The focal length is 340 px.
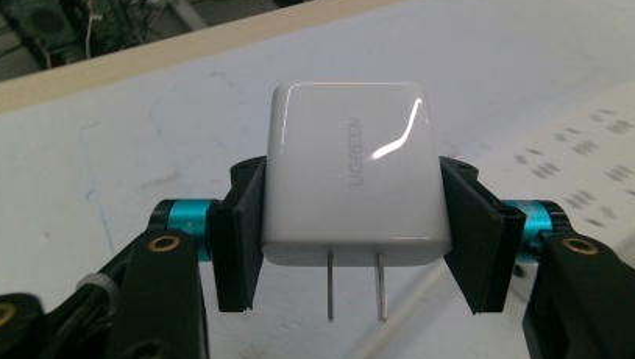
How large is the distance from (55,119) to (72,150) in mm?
42

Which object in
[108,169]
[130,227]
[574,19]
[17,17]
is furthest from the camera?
[17,17]

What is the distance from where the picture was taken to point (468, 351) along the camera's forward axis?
0.179 metres

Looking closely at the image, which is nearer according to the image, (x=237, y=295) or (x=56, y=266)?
(x=237, y=295)

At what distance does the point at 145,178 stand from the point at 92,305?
0.193 metres

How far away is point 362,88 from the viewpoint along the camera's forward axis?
0.386 feet

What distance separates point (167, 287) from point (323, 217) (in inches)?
1.70

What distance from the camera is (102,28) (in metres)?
1.269

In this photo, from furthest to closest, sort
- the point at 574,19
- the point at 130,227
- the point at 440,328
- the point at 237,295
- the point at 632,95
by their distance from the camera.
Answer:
the point at 574,19
the point at 632,95
the point at 130,227
the point at 440,328
the point at 237,295

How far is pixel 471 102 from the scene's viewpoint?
30.0 cm

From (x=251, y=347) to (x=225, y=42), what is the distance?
29.3cm

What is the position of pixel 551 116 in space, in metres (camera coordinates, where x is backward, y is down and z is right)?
(-0.292, -0.055, 0.205)

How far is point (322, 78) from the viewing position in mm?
312

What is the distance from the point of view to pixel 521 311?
0.192 metres

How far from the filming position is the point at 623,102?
0.260 m

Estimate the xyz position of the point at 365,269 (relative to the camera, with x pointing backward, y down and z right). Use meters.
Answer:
(-0.204, 0.054, 0.029)

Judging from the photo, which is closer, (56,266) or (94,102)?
(56,266)

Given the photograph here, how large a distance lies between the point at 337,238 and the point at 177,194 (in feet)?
0.577

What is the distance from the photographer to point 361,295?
19.5 cm

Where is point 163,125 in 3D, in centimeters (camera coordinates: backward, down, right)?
(-27.0, -4.3, -12.3)

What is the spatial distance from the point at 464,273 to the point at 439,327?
0.390ft

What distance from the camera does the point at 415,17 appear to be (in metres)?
0.383

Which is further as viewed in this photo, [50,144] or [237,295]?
[50,144]
